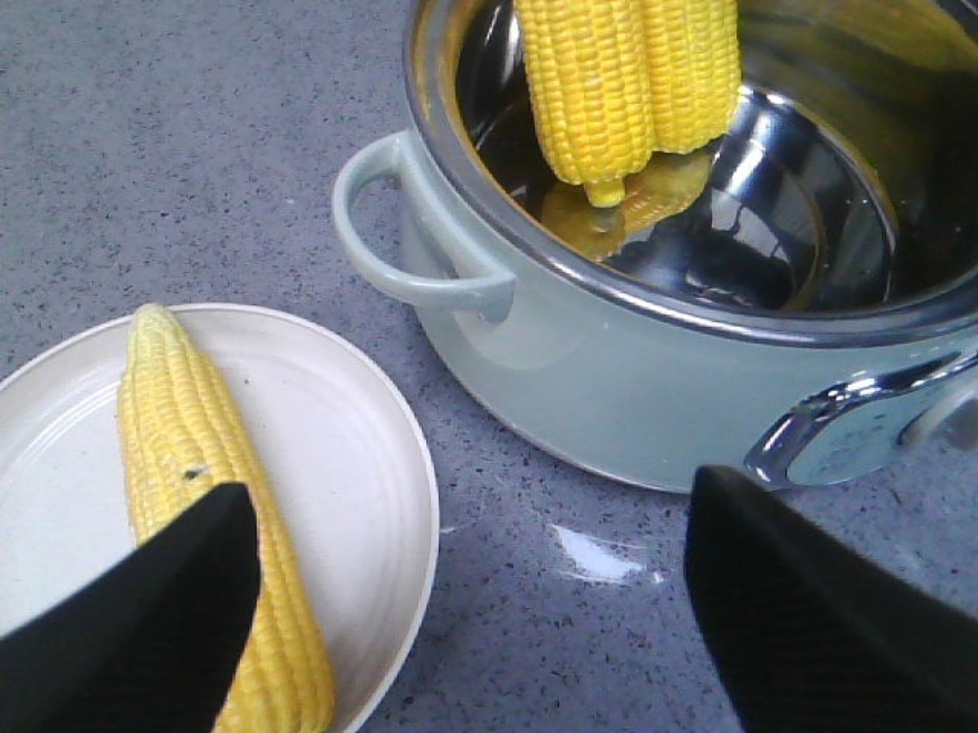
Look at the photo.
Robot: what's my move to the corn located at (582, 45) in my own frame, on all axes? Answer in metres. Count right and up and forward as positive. +0.045, +0.068, +0.208
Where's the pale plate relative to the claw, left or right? left
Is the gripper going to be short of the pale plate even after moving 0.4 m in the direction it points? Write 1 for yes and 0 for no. 0
